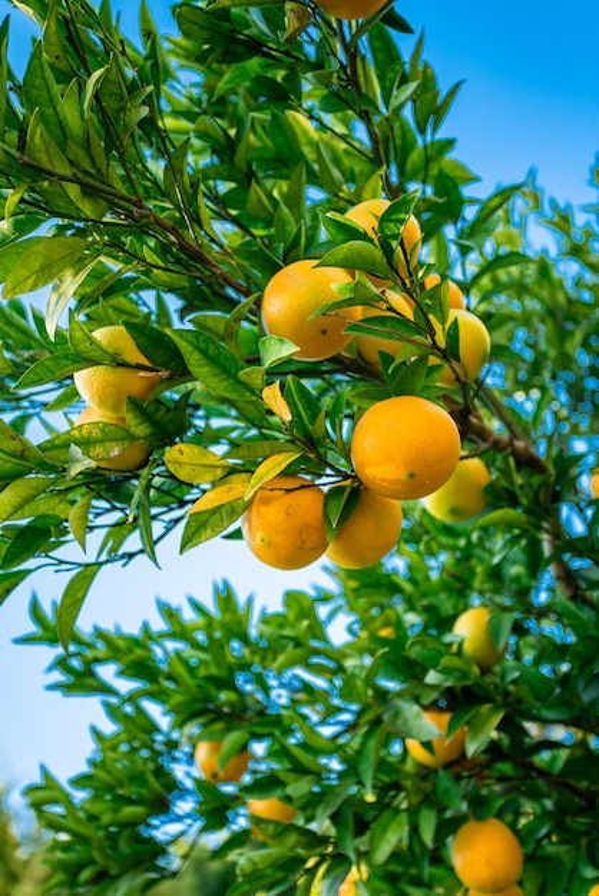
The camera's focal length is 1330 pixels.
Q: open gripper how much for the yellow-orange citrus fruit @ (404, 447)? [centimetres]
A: ~7.5 centimetres
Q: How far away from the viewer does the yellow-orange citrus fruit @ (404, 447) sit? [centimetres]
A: ~89.0 centimetres
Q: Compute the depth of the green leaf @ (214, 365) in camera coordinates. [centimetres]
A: ~90.8 centimetres
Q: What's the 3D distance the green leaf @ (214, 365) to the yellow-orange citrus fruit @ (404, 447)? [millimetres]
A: ~142 millimetres
